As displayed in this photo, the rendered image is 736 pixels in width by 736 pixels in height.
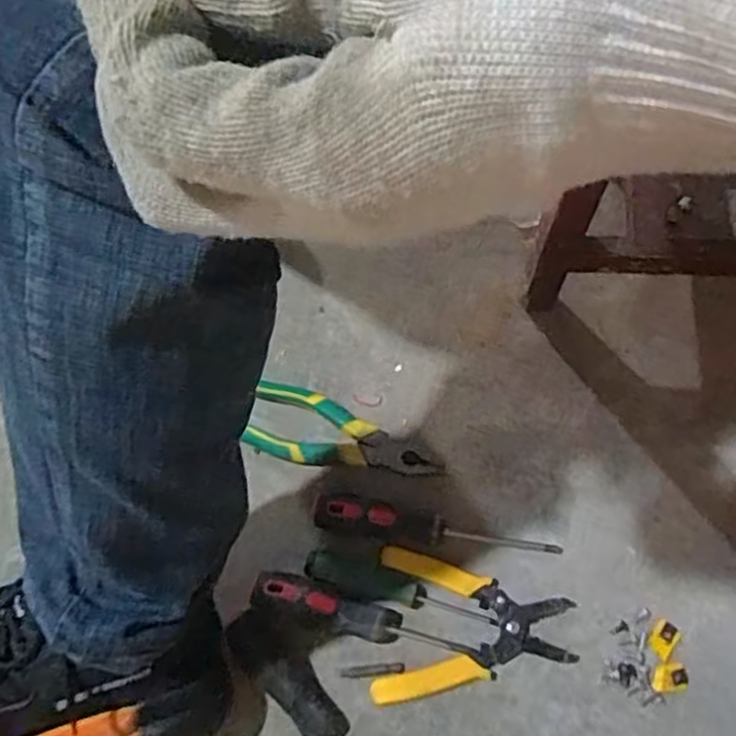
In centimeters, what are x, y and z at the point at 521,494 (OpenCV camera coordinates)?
(13.5, 10.8, 61.9)

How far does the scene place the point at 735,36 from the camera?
0.13 meters

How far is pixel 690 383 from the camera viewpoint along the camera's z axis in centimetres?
64.5

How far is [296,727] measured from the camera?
0.56m

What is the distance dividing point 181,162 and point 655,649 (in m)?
0.57

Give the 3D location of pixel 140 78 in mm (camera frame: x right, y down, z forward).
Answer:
(-44, -57, 136)

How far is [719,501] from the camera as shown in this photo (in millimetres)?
608

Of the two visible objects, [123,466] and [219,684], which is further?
[219,684]

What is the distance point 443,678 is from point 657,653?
16.9 centimetres

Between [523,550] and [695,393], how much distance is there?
22.0cm

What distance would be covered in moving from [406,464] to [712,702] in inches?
11.69

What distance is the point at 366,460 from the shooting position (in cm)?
61.8

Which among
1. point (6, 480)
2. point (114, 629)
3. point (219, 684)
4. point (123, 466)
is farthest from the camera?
point (6, 480)

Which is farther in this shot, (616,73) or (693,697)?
(693,697)

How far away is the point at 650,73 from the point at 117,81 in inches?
4.23

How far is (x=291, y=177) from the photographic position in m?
0.14

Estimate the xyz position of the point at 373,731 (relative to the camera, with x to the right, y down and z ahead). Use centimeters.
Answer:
(0.7, 26.9, 56.2)

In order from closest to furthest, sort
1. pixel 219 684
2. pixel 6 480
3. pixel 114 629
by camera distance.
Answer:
pixel 114 629, pixel 219 684, pixel 6 480

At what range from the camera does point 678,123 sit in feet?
0.47

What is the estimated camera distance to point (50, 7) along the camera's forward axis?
221 millimetres

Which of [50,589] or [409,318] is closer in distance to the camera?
[50,589]

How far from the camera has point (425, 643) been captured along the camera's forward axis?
57.8cm

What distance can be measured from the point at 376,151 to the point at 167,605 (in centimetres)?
37.0
